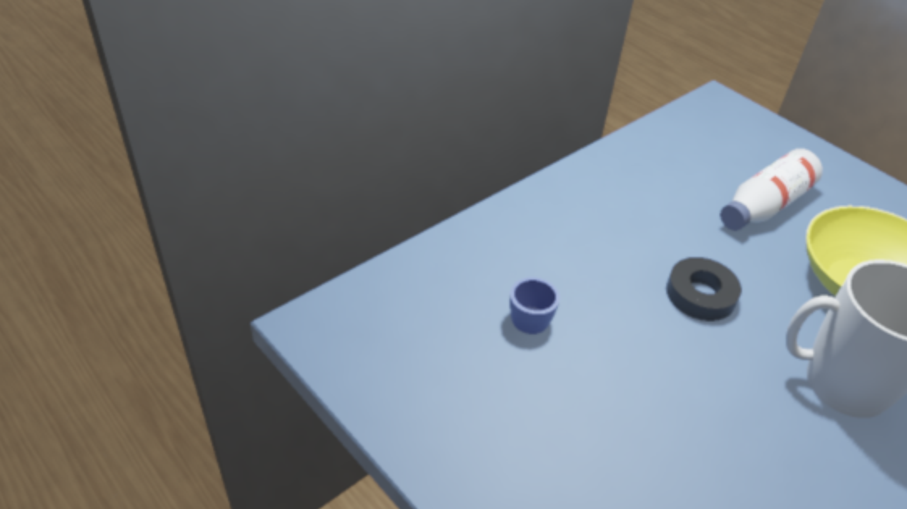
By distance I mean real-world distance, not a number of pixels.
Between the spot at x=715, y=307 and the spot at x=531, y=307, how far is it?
about 17.6 cm

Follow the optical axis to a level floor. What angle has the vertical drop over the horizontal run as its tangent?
about 44 deg

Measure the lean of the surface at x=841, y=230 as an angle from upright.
about 40 deg

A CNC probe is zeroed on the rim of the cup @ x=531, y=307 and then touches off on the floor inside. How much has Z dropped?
about 3.3 cm

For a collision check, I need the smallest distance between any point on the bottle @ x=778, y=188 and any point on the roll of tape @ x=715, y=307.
about 6.5 cm

